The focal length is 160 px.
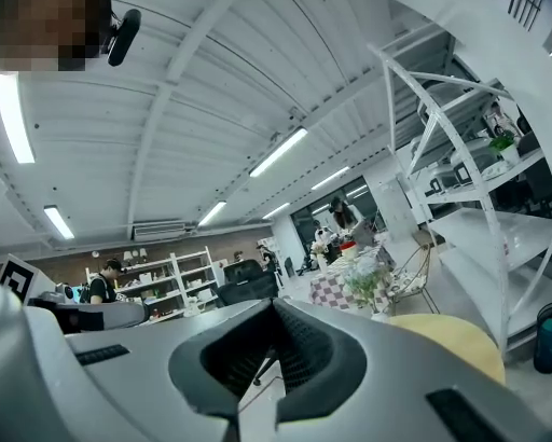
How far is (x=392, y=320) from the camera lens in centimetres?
50.2

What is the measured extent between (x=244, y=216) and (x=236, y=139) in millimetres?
3214

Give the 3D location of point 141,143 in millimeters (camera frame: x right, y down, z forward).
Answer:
(-1531, -880, 1439)

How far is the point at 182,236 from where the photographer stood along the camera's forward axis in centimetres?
458.4

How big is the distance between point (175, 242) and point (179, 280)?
52.34 inches

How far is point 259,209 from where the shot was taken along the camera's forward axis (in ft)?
17.28

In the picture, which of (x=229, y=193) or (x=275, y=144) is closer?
(x=275, y=144)

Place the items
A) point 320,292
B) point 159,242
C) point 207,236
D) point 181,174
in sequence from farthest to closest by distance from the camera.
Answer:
point 207,236 → point 159,242 → point 181,174 → point 320,292

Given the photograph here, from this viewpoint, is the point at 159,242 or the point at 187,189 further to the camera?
the point at 159,242

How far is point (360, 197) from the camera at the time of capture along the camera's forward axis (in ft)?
15.69

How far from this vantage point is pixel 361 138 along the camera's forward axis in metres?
3.51

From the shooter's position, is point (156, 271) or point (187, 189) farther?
point (156, 271)

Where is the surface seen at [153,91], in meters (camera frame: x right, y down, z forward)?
(-1.217, -1.295, 1.123)

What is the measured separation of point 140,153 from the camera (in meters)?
1.53

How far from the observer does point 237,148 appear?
253.4 cm

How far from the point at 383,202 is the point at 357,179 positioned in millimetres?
1064

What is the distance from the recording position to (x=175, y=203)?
10.971ft

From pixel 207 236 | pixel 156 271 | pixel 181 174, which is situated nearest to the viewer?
pixel 181 174

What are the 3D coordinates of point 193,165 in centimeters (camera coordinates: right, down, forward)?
(-138.6, -93.4, 248.7)

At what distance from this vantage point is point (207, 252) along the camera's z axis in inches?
179.58

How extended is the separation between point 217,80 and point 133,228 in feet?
12.72

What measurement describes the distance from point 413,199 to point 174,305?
7333 mm

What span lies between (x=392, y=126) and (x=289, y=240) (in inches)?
167.94
